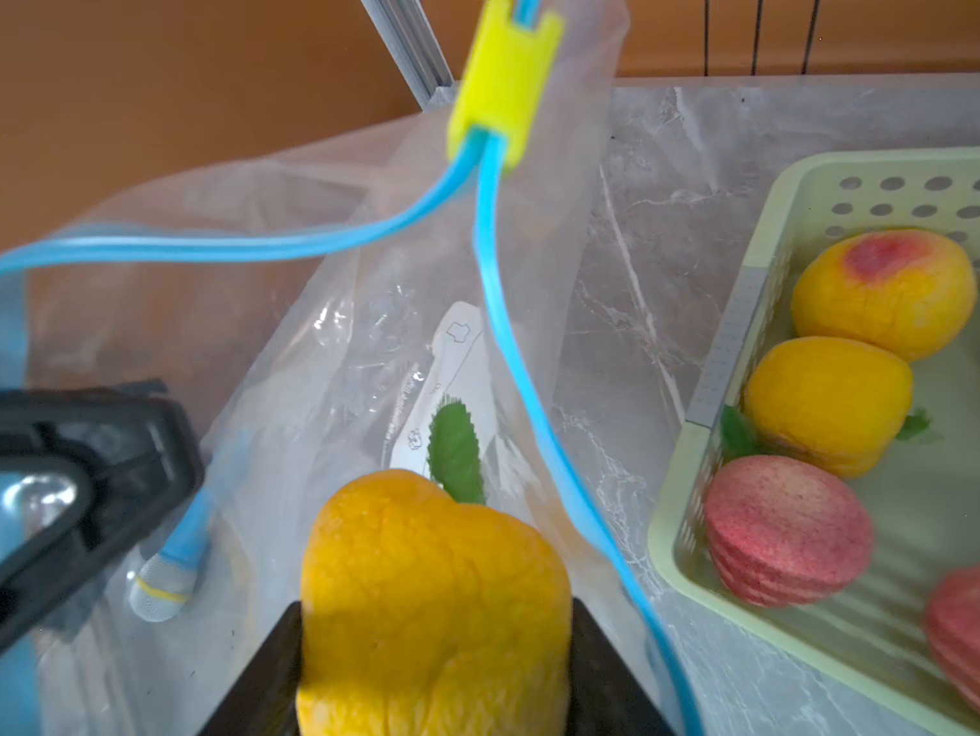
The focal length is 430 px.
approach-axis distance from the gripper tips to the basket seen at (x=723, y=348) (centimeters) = 12.6
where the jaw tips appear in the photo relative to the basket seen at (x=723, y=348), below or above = below
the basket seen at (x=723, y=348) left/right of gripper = right
